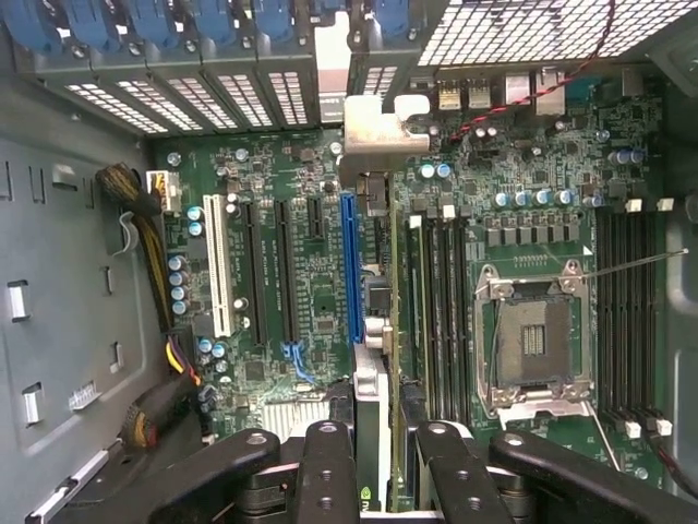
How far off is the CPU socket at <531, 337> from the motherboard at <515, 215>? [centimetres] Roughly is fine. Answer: 8 cm
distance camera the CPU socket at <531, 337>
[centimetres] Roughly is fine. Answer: 28 cm
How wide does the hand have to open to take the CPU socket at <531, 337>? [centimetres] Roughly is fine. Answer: 8 cm
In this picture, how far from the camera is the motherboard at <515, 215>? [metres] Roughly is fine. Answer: 0.27 m
